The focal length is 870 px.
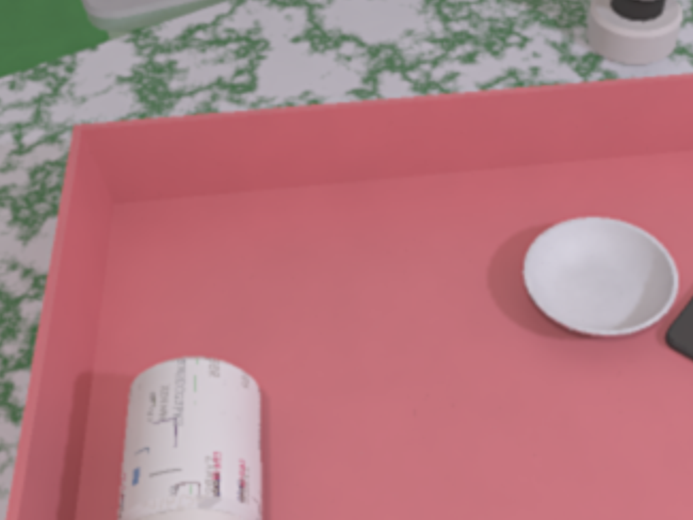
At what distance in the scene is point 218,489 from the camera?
17.97 inches

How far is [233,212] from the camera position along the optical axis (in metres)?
0.688

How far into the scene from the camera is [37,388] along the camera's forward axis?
19.88 inches

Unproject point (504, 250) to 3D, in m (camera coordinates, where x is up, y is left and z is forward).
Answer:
(0.007, -0.116, 0.638)

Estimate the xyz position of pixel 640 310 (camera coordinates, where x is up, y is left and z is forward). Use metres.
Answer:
(-0.034, -0.202, 0.583)

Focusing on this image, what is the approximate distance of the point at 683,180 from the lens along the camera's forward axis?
2.200ft

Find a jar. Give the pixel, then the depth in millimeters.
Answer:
[190, 474], 458 millimeters

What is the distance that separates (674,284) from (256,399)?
0.287 meters

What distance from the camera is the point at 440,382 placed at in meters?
0.566

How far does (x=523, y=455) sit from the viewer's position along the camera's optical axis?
1.721 feet

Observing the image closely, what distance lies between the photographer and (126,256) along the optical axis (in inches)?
26.23

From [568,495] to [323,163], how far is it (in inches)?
12.47

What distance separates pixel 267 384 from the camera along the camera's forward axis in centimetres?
57.9
